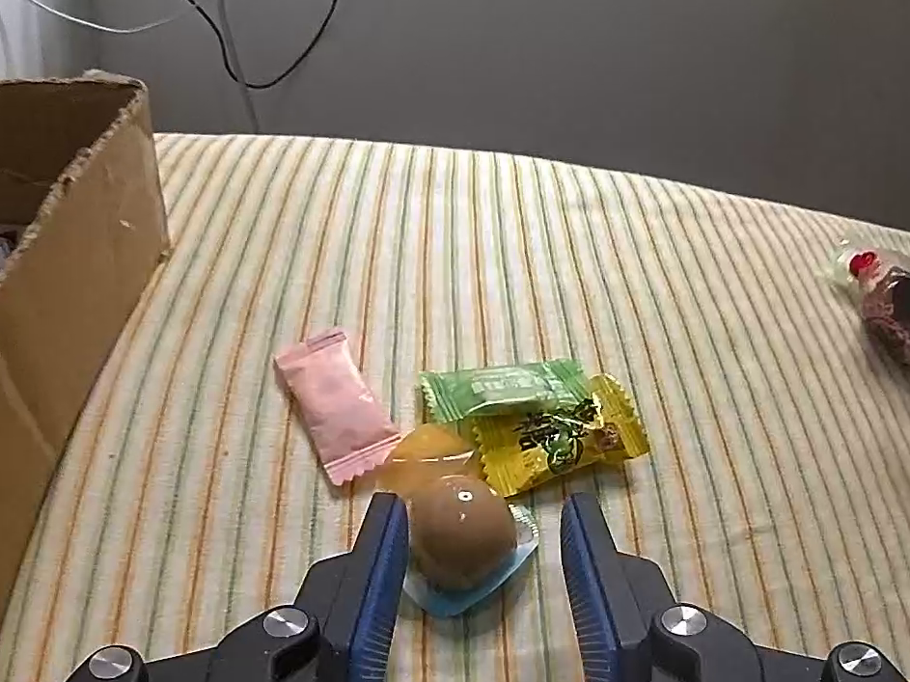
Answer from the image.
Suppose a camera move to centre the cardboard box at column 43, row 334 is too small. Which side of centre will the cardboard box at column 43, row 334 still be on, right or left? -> left
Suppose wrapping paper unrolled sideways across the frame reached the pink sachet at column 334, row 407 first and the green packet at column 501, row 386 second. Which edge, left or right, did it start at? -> left
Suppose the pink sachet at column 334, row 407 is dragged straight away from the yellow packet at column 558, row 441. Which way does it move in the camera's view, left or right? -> left
